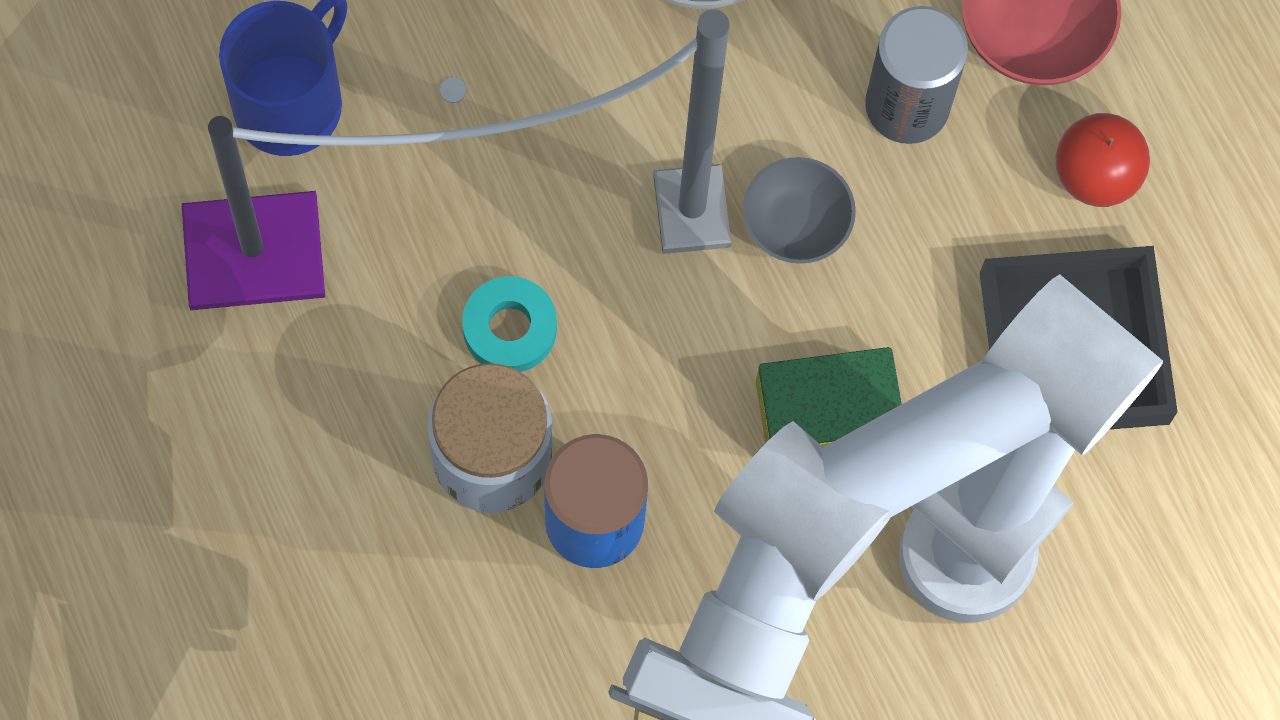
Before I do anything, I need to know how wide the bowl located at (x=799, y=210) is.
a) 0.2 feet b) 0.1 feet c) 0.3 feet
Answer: c
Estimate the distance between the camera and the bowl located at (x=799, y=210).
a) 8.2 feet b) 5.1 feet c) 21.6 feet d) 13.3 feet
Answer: a
